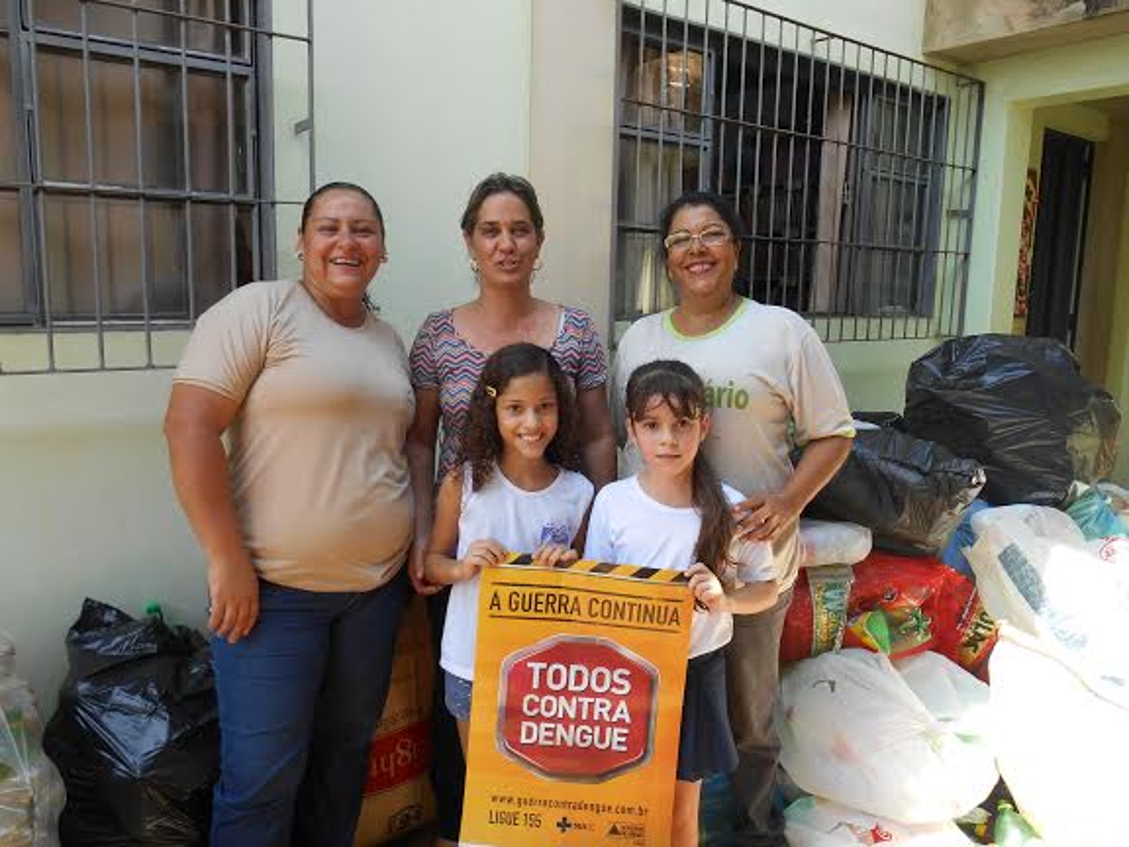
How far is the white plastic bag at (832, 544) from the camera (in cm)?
274.4
